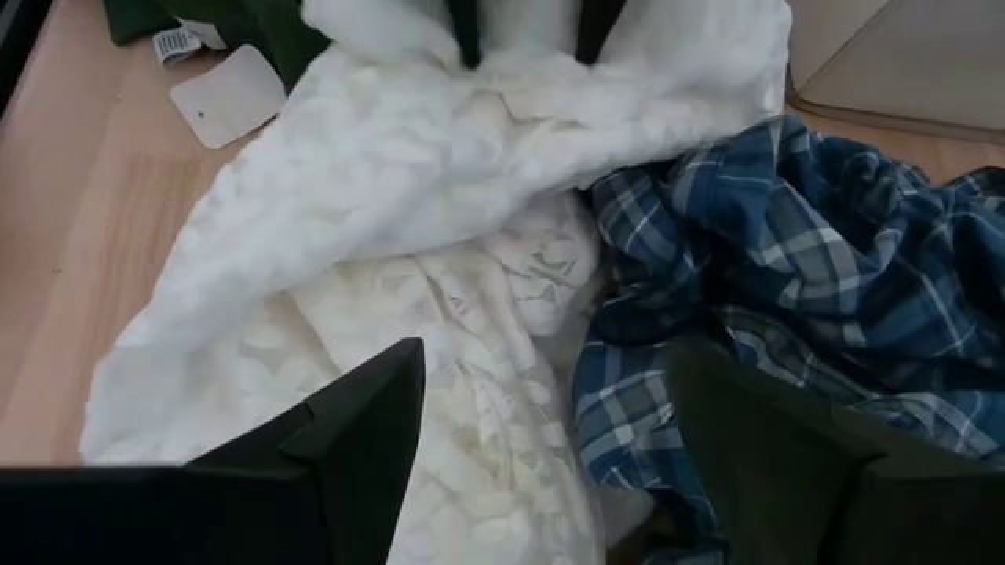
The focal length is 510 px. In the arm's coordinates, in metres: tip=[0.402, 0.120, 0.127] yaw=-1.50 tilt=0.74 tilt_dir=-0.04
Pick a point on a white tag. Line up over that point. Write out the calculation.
White tag: pixel (228, 101)
Going straight down, the gripper lands at: (493, 426)
Gap right in the picture ~ -0.136 m
Gap up in the picture ~ 0.153 m
Picture right, in the arm's axes = (cos(yaw), sin(yaw)) = (cos(-1.50), sin(-1.50)) = (0.071, -0.997)
Picture up, in the arm's axes = (-sin(yaw), cos(yaw)) = (0.997, 0.071)
Move = gap right * picture right + gap up * picture up = -0.136 * (0.071, -0.997) + 0.153 * (0.997, 0.071) = (0.143, 0.146) m
New position = tip + move = (0.402, 0.120) + (0.143, 0.146) = (0.545, 0.266) m
Distance to move = sqrt(0.143**2 + 0.146**2) = 0.204 m
Lined up already (within 0.02 m)? 0.204 >= 0.02, so no
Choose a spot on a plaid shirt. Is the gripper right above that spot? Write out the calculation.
Plaid shirt: pixel (796, 251)
Going straight down, the gripper lands at: (493, 426)
Gap right in the picture ~ 0.093 m
Gap up in the picture ~ 0.049 m
Picture right, in the arm's axes = (cos(yaw), sin(yaw)) = (cos(-1.50), sin(-1.50)) = (0.071, -0.997)
Picture up, in the arm's axes = (-sin(yaw), cos(yaw)) = (0.997, 0.071)
Move = gap right * picture right + gap up * picture up = 0.093 * (0.071, -0.997) + 0.049 * (0.997, 0.071) = (0.055, -0.089) m
New position = tip + move = (0.402, 0.120) + (0.055, -0.089) = (0.457, 0.031) m
Distance to move = sqrt(0.055**2 + (-0.089)**2) = 0.105 m
Lined up (within 0.02 m)? 0.105 >= 0.02, so no
